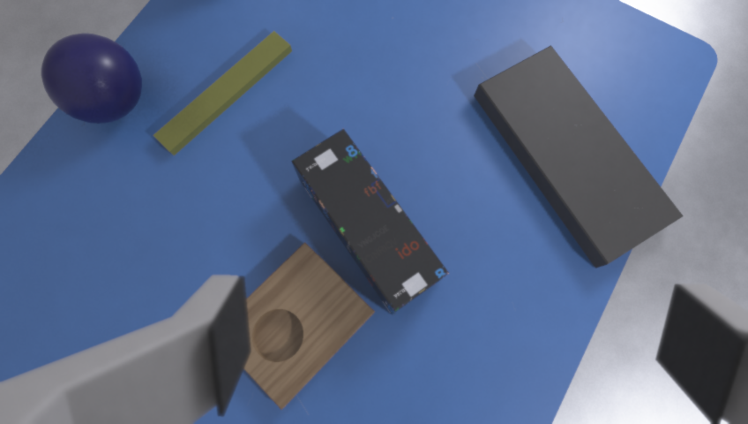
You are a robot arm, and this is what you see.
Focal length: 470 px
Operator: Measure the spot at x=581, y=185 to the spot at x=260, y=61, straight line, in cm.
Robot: about 19.9 cm
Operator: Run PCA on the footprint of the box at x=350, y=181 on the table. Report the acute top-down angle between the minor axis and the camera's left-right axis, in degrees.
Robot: about 37 deg
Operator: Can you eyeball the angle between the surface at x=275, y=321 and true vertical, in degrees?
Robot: about 90 deg
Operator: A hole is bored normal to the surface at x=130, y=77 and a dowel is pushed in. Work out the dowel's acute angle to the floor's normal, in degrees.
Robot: about 77 deg
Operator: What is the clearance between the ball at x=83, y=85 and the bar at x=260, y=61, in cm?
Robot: about 1.8 cm
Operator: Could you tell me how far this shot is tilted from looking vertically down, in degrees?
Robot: about 15 deg
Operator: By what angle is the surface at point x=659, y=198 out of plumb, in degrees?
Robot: about 90 deg
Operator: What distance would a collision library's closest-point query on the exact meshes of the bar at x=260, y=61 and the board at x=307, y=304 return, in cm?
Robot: about 9.4 cm
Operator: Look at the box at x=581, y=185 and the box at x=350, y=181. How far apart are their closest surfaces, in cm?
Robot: about 7.8 cm
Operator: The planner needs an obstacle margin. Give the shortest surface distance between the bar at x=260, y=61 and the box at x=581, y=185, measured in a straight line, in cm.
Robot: about 11.6 cm
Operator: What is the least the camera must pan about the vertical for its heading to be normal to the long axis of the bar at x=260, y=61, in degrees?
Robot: about 47 deg
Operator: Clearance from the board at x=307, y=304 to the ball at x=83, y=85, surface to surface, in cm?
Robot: about 12.3 cm
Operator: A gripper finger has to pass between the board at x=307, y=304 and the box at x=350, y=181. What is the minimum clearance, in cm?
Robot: about 0.7 cm
